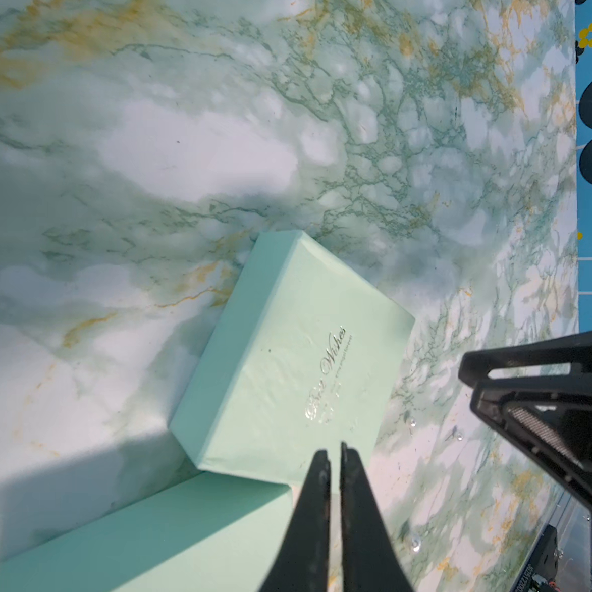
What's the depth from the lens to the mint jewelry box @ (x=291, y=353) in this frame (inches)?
5.6 in
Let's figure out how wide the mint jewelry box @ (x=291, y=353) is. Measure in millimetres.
96 mm
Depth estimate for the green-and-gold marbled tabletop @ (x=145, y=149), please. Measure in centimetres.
13.4 cm
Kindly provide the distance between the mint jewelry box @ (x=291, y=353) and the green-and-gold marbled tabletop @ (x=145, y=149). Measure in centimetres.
9.6 cm
